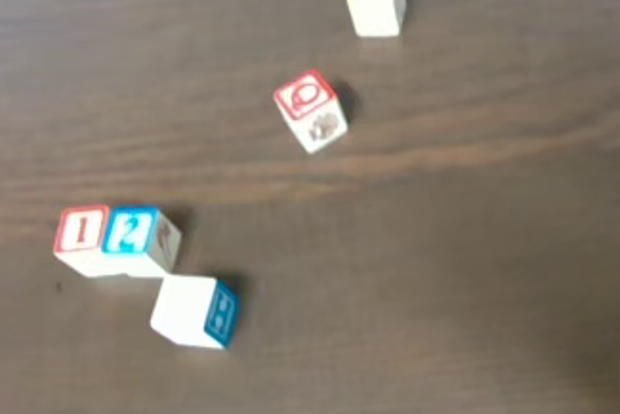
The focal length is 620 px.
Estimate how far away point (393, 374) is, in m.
0.318
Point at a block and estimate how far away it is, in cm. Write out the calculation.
Position in the image: (193, 315)
Edge pixels: (155, 305), (236, 316)
Size in the image = sqrt((236 - 155)**2 + (316 - 305)**2) = 82 px
True size ~ 4.3 cm
Depth = focal length * true size / size in the image = 620 * 4.3 / 82 = 32.5 cm
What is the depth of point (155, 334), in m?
0.355
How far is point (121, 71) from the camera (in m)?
0.447
